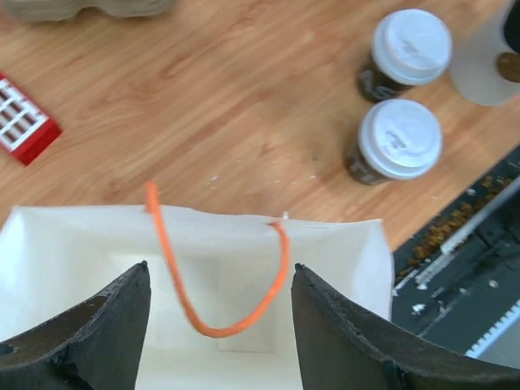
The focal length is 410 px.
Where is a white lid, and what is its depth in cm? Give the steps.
Position in the image: (411, 49)
Edge pixels: (374, 40), (451, 53)
Size in pixels = √((451 - 374)² + (53 - 40)²) = 78 px
Real size ≈ 8.7 cm
Depth = focal length × real size / size in pixels = 410 × 8.7 / 78 = 45.7 cm
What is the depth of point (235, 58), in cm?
54.6
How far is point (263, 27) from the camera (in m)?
0.56
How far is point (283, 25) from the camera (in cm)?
56.1
